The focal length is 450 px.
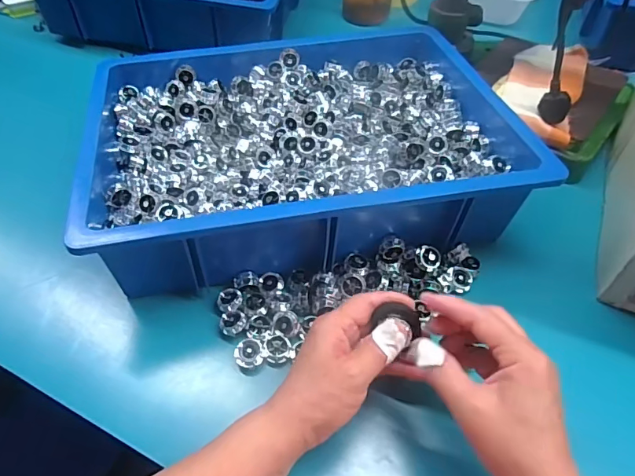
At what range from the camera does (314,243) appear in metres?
0.455

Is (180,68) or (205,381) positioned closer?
(205,381)

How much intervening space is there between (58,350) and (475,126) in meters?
0.489

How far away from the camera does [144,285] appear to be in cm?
42.2

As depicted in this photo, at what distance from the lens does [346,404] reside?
1.051ft

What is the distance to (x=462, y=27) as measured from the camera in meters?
0.658

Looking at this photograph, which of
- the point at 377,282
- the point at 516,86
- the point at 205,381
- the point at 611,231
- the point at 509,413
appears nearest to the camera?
the point at 509,413

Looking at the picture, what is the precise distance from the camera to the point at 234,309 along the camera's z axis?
0.425m

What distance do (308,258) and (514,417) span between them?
0.229 m

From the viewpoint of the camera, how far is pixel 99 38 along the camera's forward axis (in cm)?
74.7

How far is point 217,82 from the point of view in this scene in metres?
0.554

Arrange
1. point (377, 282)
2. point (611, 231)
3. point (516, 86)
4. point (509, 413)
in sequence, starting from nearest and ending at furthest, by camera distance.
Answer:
point (509, 413)
point (377, 282)
point (611, 231)
point (516, 86)

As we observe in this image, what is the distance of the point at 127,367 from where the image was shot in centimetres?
39.7

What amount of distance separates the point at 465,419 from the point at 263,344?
17.7 centimetres

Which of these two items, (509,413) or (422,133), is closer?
(509,413)

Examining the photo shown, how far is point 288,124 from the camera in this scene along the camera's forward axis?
536 mm

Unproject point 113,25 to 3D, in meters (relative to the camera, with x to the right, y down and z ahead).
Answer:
(-0.352, -0.366, 0.720)

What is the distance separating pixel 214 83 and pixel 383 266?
31.3cm

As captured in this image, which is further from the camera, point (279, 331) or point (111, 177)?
point (111, 177)

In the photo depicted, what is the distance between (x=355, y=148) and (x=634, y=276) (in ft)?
0.933

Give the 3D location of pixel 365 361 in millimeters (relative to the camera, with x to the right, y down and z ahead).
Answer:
(32, 86, 323)

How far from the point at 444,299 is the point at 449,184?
13.3 cm

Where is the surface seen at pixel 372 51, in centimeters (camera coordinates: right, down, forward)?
(7.5, -26.0, 61.3)
